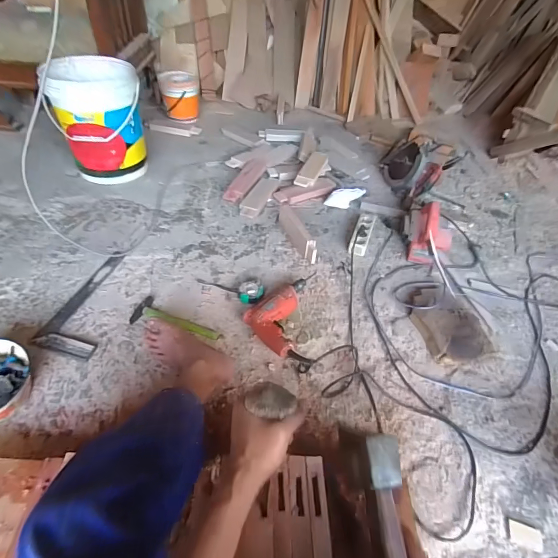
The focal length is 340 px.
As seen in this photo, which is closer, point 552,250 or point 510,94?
point 552,250

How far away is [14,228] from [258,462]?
3.892ft

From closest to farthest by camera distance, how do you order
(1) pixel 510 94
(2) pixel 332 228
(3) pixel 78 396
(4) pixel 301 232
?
(3) pixel 78 396 < (4) pixel 301 232 < (2) pixel 332 228 < (1) pixel 510 94

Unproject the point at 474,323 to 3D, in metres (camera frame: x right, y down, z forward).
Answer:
(0.532, 0.121, 0.932)

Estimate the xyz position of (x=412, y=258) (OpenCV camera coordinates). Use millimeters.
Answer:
(444, -69, 1139)

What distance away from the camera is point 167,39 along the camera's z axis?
1989mm

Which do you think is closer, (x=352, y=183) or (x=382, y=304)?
(x=382, y=304)

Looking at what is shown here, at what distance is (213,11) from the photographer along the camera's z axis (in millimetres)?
1976

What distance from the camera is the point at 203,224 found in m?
1.21

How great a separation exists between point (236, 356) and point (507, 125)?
1.96 meters

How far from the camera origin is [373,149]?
168.5 centimetres

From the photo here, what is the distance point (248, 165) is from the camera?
1.42 metres

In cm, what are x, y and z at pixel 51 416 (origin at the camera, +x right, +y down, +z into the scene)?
(-48.6, 29.3, 73.4)

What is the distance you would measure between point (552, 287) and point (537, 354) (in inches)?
12.55

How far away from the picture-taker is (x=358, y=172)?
1.51m

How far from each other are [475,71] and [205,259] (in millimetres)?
2084

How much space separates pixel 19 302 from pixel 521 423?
1.30 metres

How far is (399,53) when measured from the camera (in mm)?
2037

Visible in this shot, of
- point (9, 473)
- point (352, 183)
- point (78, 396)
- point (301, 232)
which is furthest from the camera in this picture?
point (352, 183)

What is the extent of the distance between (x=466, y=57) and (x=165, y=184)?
1.94 metres

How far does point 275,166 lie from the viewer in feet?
4.81

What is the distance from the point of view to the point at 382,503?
1.077 feet

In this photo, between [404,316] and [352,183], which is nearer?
[404,316]
